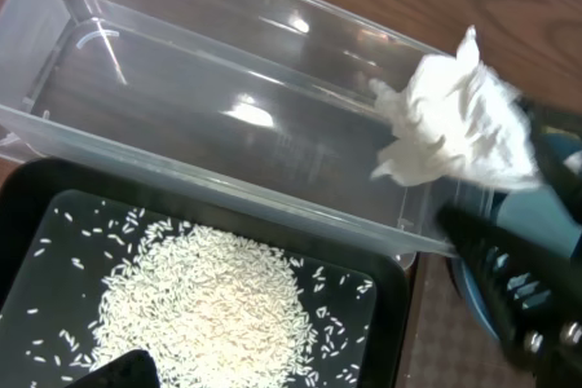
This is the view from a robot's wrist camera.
Turn the photo upside down with a half-turn. Is the tissue near (458, 119) then to the right or left of the rice near (202, 305)?
[A] left
[B] right
A

Suppose a sound pulse were emitted from the camera. Which would it hit later, the tissue near (458, 119) or the rice near (202, 305)?
[A] the rice
[B] the tissue
A

Taking the top-left corner as the origin, which would have the maximum y pixel coordinate, the rice near (202, 305) or the tissue near (458, 119)?
[A] the rice
[B] the tissue
A

Was the camera aimed too far left to have the tissue near (458, 119) centred?
[A] no
[B] yes
B

